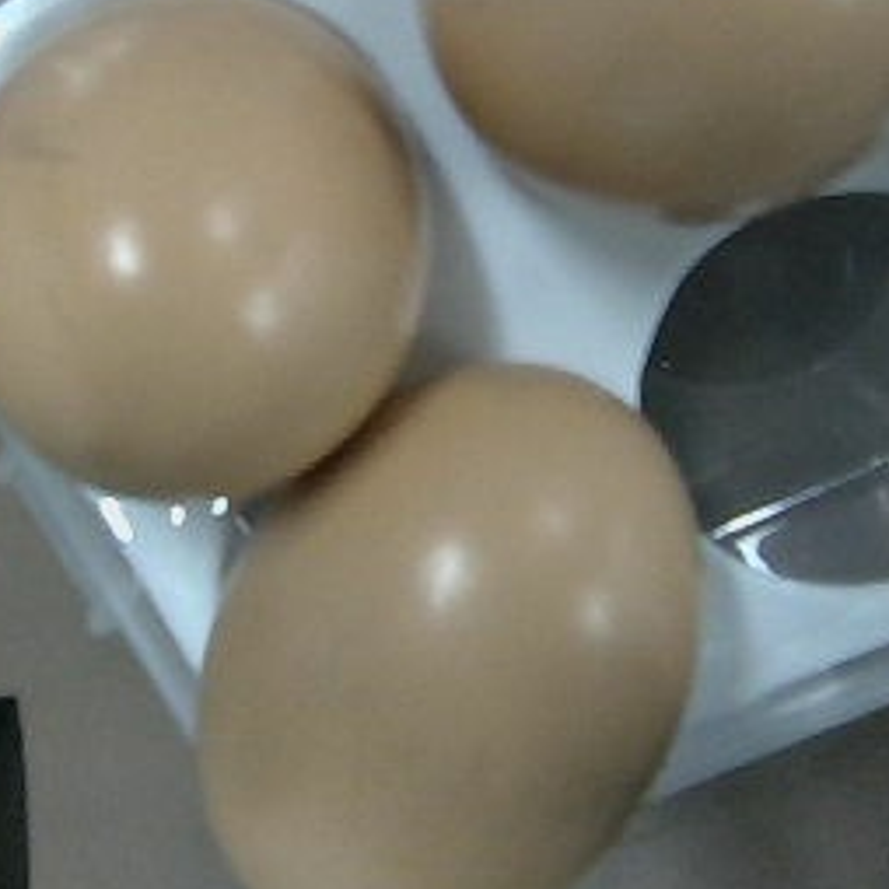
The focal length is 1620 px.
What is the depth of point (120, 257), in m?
0.121
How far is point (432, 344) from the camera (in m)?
0.154
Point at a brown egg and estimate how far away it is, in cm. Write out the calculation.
Location: (446, 677)
Edges: (242, 558), (656, 765)
Span in the image = √((656 − 242)² + (765 − 558)²) = 463 px
Actual span ≈ 3.9 cm
Distance from the camera = focal length × actual span / span in the image = 1620 × 3.9 / 463 = 13.6 cm
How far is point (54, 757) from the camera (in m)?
0.203
